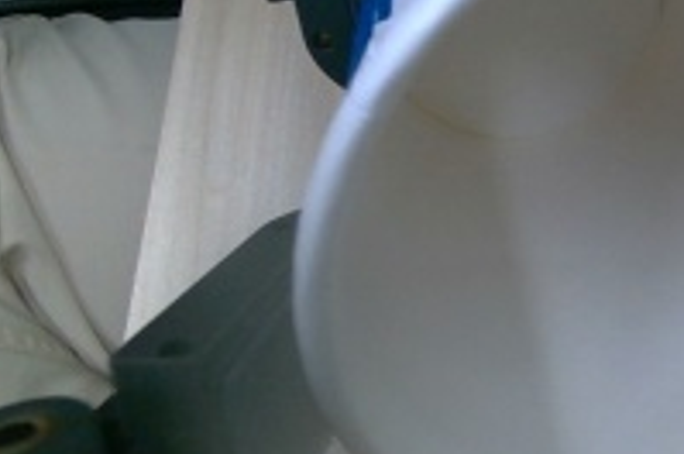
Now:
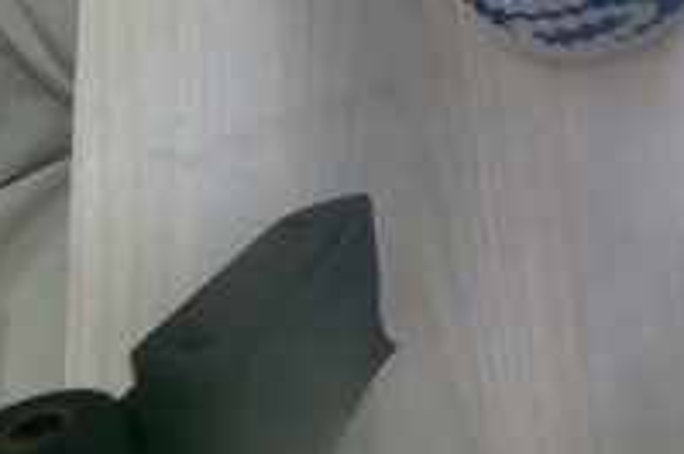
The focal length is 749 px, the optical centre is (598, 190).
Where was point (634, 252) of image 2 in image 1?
out of view
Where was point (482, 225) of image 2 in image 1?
out of view
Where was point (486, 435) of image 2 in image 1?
out of view
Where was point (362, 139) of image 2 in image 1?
out of view
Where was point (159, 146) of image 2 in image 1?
out of view
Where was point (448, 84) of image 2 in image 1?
out of view
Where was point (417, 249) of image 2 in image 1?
out of view
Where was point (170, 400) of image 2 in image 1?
on the gripper
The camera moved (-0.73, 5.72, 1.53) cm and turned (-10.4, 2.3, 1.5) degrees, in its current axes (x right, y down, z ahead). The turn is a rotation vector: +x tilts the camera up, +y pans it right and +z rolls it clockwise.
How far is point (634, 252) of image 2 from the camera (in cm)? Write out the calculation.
Match in image 1: out of view, so can't triangulate
Depth by eye ≈ 15.6 cm
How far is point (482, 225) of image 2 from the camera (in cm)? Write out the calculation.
Match in image 1: out of view, so can't triangulate
Depth by eye ≈ 15.7 cm
